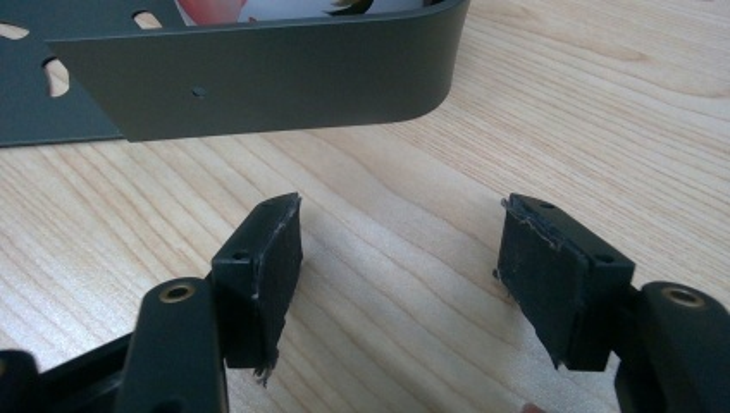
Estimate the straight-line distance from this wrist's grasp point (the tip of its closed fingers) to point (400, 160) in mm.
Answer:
26

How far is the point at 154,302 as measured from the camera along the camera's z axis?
0.059 m

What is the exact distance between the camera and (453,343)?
0.098 meters

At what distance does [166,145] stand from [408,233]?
0.090 m

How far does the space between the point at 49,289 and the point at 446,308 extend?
0.368 ft

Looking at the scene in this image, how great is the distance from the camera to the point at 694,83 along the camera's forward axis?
0.473 feet

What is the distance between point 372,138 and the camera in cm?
13.2

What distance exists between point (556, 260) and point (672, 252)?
0.069 meters

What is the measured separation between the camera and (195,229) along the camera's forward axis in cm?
11.4

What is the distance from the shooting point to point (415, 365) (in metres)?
0.095

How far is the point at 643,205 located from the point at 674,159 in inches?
0.98

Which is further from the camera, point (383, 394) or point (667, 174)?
point (667, 174)

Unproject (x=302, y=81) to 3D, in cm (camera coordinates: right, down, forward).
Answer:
(-1.9, -3.8, 11.6)

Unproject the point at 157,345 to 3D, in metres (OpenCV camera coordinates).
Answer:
(-0.028, 0.019, 0.051)

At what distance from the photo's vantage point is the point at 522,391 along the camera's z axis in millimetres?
92

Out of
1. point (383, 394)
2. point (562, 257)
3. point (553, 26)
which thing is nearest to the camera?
point (562, 257)

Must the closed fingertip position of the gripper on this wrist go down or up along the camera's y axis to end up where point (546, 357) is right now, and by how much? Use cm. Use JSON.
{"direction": "down", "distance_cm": 3.2}

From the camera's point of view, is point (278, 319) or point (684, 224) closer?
point (278, 319)

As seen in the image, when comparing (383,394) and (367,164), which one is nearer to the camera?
(383,394)

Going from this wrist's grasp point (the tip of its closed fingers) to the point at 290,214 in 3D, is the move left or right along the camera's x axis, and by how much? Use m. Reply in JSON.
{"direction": "left", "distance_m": 0.025}

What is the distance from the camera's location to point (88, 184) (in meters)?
0.123

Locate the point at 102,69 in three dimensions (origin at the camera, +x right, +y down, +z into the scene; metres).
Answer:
(-0.074, -0.039, 0.105)

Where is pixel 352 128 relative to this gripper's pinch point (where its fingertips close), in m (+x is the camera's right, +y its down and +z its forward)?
(-0.013, -0.034, 0.022)

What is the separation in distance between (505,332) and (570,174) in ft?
0.195

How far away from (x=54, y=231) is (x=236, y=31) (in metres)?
0.084

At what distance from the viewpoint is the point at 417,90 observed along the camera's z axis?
0.126 m

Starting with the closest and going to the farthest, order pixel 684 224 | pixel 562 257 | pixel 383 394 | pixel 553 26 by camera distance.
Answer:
pixel 562 257, pixel 383 394, pixel 684 224, pixel 553 26
